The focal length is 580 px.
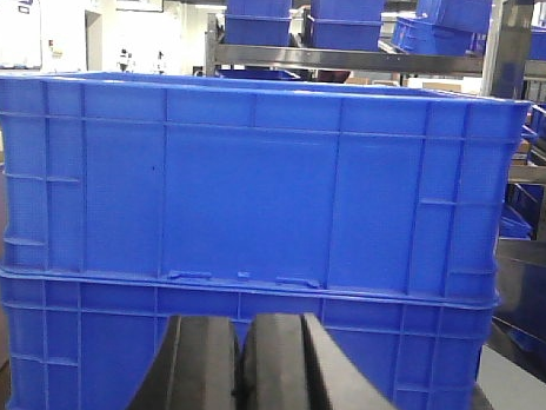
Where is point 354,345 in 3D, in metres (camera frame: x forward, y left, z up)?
(0.491, -0.068, -0.117)

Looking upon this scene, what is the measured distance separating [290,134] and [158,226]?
130 millimetres

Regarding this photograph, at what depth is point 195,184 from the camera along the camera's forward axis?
46.0 centimetres

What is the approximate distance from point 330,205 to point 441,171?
8.9 centimetres

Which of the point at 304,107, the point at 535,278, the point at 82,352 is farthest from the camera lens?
the point at 535,278

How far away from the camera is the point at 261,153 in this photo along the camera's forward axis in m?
0.455

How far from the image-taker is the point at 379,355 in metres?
0.494

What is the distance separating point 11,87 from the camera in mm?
438

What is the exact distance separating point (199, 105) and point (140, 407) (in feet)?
1.237

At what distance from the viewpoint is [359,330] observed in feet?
1.593

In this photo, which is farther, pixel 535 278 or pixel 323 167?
pixel 535 278

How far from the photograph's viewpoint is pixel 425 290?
0.482m

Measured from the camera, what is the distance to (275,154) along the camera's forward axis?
455 mm

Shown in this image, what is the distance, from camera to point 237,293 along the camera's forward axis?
478mm

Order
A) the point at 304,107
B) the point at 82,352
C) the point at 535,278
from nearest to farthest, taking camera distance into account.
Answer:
the point at 304,107 → the point at 82,352 → the point at 535,278

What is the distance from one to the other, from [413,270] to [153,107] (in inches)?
9.62

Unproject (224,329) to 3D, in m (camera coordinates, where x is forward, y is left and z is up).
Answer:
(0.105, 0.009, -0.023)

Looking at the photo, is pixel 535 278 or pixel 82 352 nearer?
pixel 82 352

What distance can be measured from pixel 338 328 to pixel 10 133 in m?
0.307

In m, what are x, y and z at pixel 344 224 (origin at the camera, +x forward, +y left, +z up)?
(0.469, -0.057, -0.016)

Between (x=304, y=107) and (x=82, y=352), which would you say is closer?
(x=304, y=107)

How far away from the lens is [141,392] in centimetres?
8.8

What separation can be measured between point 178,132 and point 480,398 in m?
0.436
